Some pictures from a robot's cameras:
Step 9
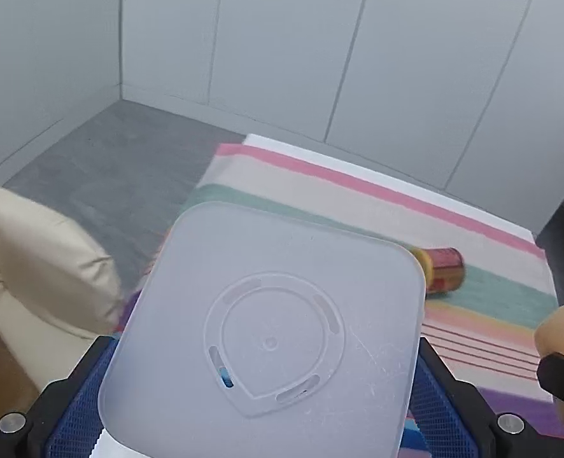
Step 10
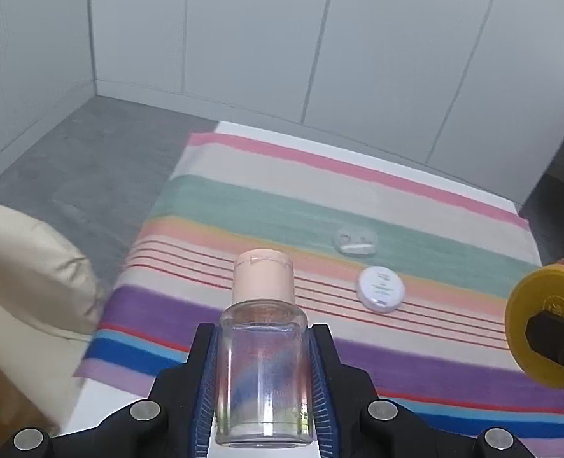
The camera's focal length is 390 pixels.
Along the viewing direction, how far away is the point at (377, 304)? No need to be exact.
Approximately 0.41 m.
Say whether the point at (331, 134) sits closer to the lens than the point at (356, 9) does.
No.
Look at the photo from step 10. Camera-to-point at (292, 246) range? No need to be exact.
Approximately 0.47 m.
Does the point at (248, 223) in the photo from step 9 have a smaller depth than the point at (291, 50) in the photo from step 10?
Yes.
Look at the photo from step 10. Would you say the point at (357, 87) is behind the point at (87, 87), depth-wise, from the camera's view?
No.
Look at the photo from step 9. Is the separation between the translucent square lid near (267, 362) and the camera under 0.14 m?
Yes.
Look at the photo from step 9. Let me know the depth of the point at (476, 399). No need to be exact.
Approximately 0.08 m.
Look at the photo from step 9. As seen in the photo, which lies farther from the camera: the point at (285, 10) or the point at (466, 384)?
The point at (285, 10).
